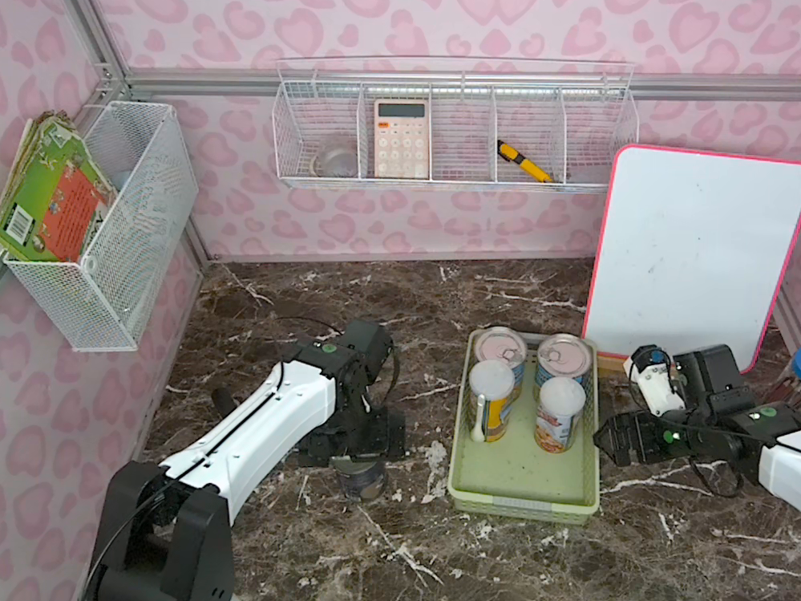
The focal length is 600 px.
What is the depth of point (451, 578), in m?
0.838
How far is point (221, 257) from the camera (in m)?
1.275
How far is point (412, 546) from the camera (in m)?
0.868
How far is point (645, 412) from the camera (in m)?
0.764
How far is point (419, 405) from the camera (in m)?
1.017
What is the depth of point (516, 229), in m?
1.229
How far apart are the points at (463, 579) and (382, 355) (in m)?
0.349
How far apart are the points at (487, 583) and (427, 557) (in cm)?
9.2
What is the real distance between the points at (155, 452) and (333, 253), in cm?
51.2
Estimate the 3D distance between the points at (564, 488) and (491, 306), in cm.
37.8
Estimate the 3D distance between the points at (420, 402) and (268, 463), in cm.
49.7
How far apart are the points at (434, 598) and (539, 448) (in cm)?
27.2
